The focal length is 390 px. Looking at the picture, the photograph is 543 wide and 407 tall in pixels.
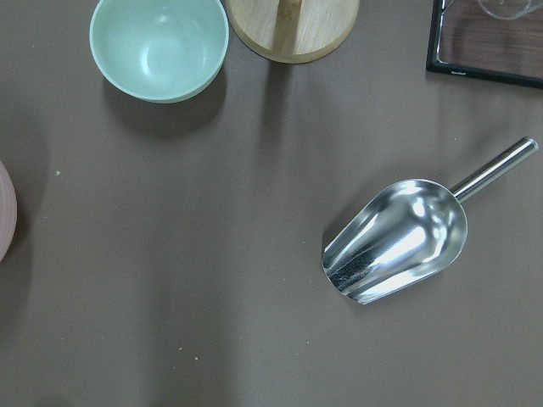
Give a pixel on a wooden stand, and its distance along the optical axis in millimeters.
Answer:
[293,25], 434 millimeters

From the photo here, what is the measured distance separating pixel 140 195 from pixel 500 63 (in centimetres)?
42.6

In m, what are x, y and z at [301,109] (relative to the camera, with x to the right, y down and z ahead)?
(0.032, -0.103, 0.436)

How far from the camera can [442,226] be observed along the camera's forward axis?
15.45 inches

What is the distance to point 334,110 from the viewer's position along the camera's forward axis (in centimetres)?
43.7

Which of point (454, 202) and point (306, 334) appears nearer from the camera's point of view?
point (454, 202)

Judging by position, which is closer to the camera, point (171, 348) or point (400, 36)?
point (171, 348)

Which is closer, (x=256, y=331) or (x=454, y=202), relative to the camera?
(x=454, y=202)

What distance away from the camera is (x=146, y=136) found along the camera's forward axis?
1.409 ft

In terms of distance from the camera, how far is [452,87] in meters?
0.442

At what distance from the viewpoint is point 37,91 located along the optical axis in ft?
1.414

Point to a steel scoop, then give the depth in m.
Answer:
[399, 242], 0.397 m

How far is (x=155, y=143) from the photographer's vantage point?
0.429m

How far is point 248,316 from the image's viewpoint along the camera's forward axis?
41.4cm

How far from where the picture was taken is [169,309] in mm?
413

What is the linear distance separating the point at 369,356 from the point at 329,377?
0.156 feet

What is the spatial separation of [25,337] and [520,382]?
0.524 metres

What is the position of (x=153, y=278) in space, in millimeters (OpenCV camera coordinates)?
(-126, 81, 416)

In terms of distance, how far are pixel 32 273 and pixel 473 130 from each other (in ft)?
1.650
